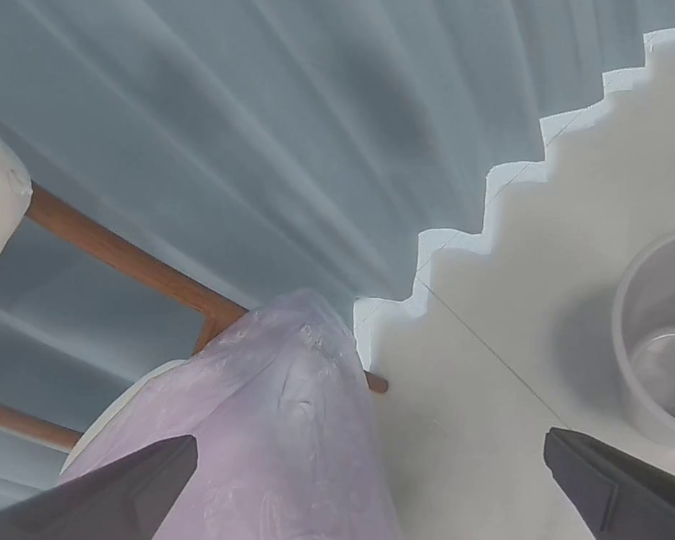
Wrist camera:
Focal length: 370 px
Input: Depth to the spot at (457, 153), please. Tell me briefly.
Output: The distance from the camera to the spot at (457, 153) is 58.0cm.
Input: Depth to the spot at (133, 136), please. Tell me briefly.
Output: The distance from the camera to the spot at (133, 136) is 41.0cm.
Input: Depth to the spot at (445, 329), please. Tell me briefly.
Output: The distance from the camera to the spot at (445, 329) is 67.7cm.
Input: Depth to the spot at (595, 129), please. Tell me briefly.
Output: The distance from the camera to the spot at (595, 129) is 68.7cm.
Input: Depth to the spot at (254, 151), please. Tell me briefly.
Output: The distance from the camera to the spot at (254, 151) is 43.9cm.
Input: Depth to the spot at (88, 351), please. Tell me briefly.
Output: The distance from the camera to the spot at (88, 351) is 47.7cm.
